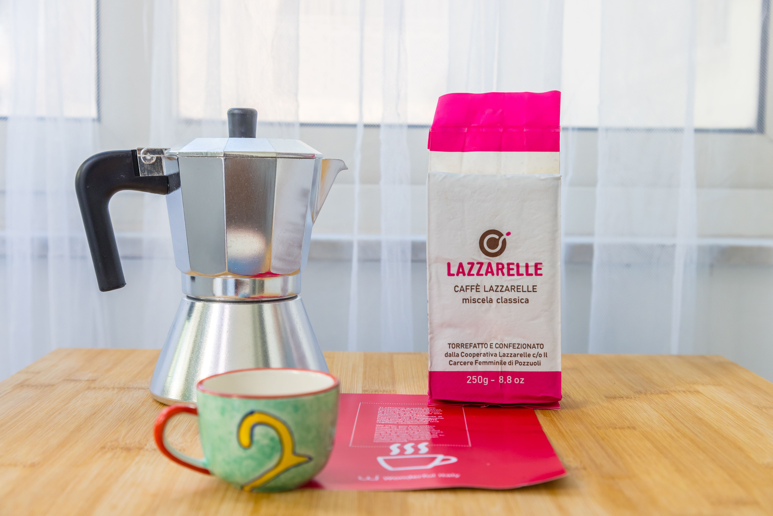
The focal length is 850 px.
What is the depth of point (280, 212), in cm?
56.5
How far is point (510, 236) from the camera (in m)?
0.559
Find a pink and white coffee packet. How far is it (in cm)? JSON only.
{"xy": [494, 249], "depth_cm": 56.0}
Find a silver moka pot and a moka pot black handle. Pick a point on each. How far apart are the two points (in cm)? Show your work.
Silver moka pot: pixel (221, 247), depth ~ 55.8 cm
Moka pot black handle: pixel (97, 204), depth ~ 55.7 cm
Gap across the image ~ 8.6 cm
Depth gap = 55.8 - 55.7 = 0.1 cm
Straight-line distance = sqrt(gap across the image**2 + depth gap**2) = sqrt(8.6**2 + 0.1**2) = 8.6 cm
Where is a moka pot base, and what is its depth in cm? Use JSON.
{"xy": [233, 333], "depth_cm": 55.3}
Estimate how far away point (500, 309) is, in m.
0.562
